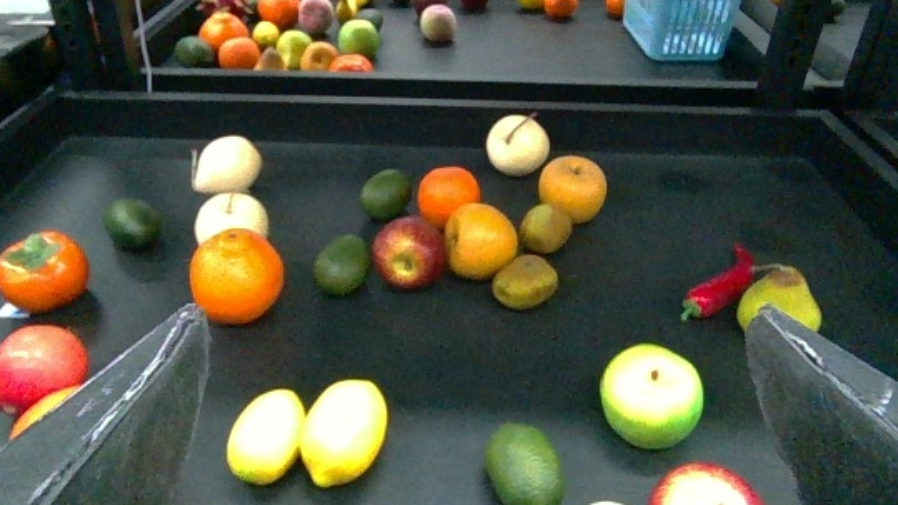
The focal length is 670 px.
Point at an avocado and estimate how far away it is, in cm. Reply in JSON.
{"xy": [523, 472], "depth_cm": 49.5}
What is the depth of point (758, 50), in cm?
125.8
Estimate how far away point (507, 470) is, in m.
0.50
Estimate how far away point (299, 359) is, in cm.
64.8
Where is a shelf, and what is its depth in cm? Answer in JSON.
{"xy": [50, 194], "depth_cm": 90.1}
